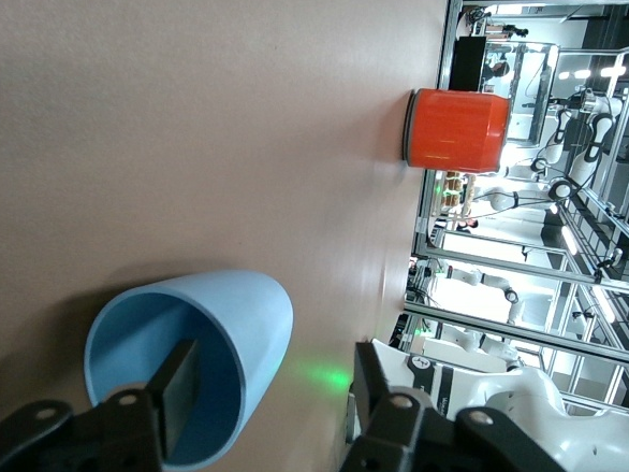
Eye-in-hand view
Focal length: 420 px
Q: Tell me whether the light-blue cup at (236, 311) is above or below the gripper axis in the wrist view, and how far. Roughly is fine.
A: 0.02 m up relative to the gripper axis.
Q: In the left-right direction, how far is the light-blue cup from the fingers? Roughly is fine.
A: Roughly 0.02 m left.
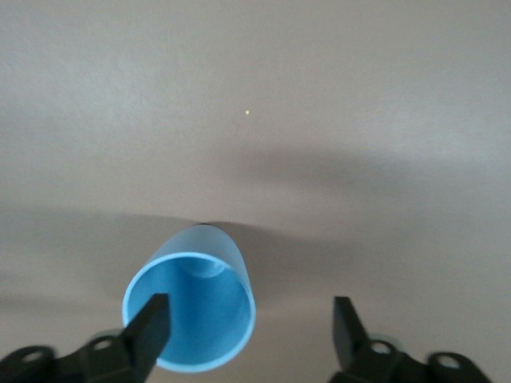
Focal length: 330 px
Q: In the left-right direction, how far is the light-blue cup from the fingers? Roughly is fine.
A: Roughly 0.06 m left.
